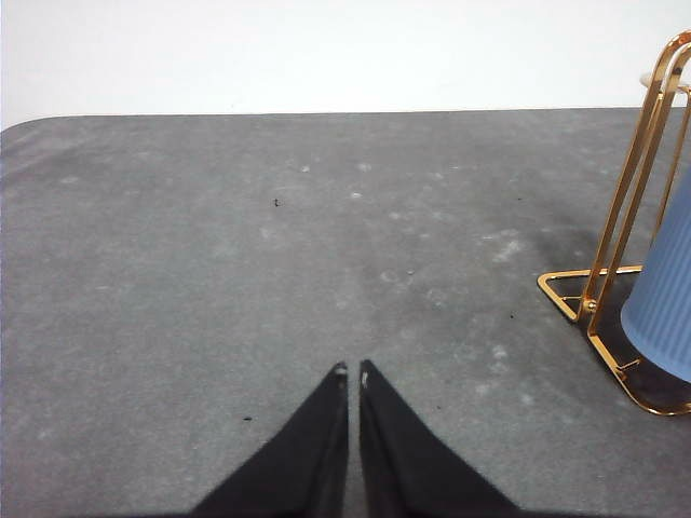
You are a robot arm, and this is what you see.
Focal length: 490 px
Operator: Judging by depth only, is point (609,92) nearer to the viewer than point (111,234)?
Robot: No
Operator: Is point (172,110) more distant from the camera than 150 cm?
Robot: No
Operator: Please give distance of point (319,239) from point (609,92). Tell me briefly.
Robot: approx 55.9 cm
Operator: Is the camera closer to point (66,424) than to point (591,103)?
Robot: Yes
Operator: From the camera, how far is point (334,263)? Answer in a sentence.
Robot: I'd say 37.4 cm.
